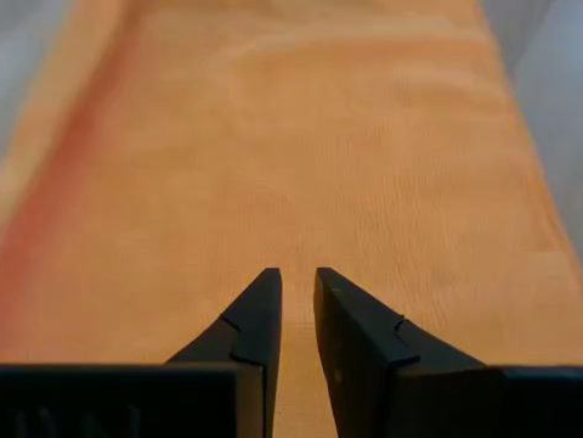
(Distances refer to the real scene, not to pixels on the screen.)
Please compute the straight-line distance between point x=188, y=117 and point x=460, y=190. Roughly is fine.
about 143 millimetres

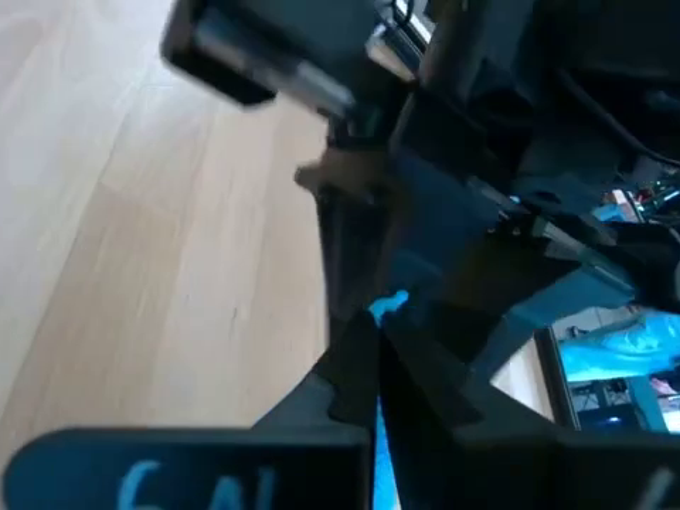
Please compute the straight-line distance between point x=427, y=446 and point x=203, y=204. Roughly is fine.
about 208 millimetres

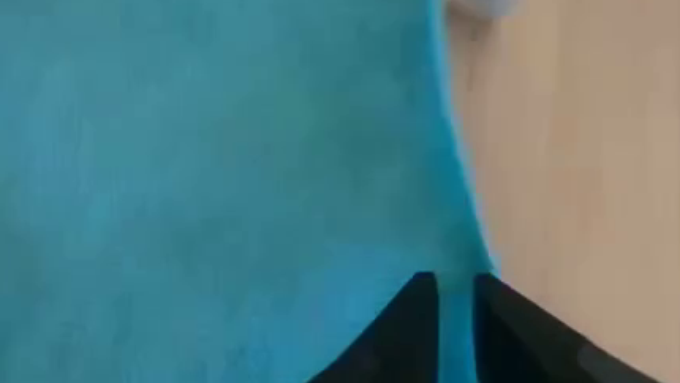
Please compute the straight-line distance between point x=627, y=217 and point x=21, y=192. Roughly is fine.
about 154 millimetres

